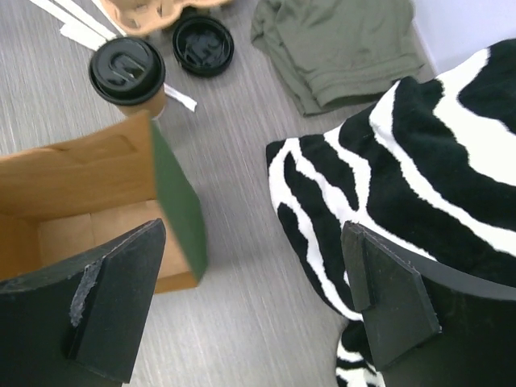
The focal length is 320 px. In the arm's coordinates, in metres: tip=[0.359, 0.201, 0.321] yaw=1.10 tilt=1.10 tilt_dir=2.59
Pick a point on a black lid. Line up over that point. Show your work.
Black lid: pixel (127, 64)
Where the gripper would land: (221, 253)
Offset right in the picture ≈ -0.121 m
Offset up in the picture ≈ 0.212 m
Picture right, in the arm's axes = (cos(yaw), sin(yaw)) = (cos(1.10), sin(1.10)) = (0.454, 0.891)
Picture up, in the arm's axes = (-sin(yaw), cos(yaw)) = (-0.891, 0.454)
Move = offset right * picture right + offset up * picture up = -0.121 * (0.454, 0.891) + 0.212 * (-0.891, 0.454) = (-0.244, -0.012) m
Target = tip + move = (0.359, 0.201) + (-0.244, -0.012) = (0.115, 0.189) m
Length of the move = sqrt((-0.244)^2 + (-0.012)^2) = 0.244 m
Lined up before the move (within 0.02 m)? 0.244 >= 0.02, so no
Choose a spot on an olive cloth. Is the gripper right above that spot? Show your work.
Olive cloth: pixel (335, 52)
Where the gripper would land: (221, 253)
Offset right in the picture ≈ 0.168 m
Offset up in the picture ≈ 0.312 m
Picture right, in the arm's axes = (cos(yaw), sin(yaw)) = (cos(1.10), sin(1.10)) = (0.454, 0.891)
Picture up, in the arm's axes = (-sin(yaw), cos(yaw)) = (-0.891, 0.454)
Move = offset right * picture right + offset up * picture up = 0.168 * (0.454, 0.891) + 0.312 * (-0.891, 0.454) = (-0.202, 0.291) m
Target = tip + move = (0.359, 0.201) + (-0.202, 0.291) = (0.157, 0.492) m
Length of the move = sqrt((-0.202)^2 + 0.291^2) = 0.354 m
Lined up (within 0.02 m)? 0.354 >= 0.02, so no
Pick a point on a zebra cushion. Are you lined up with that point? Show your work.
Zebra cushion: pixel (416, 168)
Where the gripper would land: (221, 253)
Offset right in the picture ≈ 0.187 m
Offset up in the picture ≈ 0.080 m
Picture right, in the arm's axes = (cos(yaw), sin(yaw)) = (cos(1.10), sin(1.10)) = (0.454, 0.891)
Picture up, in the arm's axes = (-sin(yaw), cos(yaw)) = (-0.891, 0.454)
Move = offset right * picture right + offset up * picture up = 0.187 * (0.454, 0.891) + 0.080 * (-0.891, 0.454) = (0.014, 0.203) m
Target = tip + move = (0.359, 0.201) + (0.014, 0.203) = (0.373, 0.404) m
Length of the move = sqrt(0.014^2 + 0.203^2) = 0.203 m
Lined up (within 0.02 m)? 0.203 >= 0.02, so no
